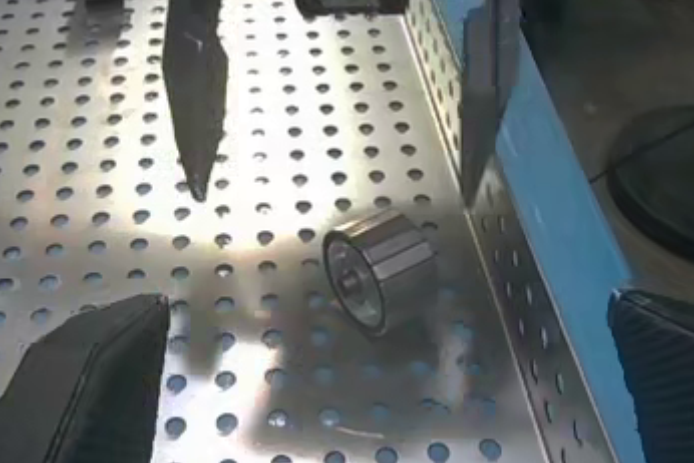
> Measure the width of the metal roller at (x=380, y=261) from the image. Measure in meters. Number only.
0.033
> How far off is the metal roller at (x=380, y=261) from whoever took this picture (meters)? Number only.
0.233
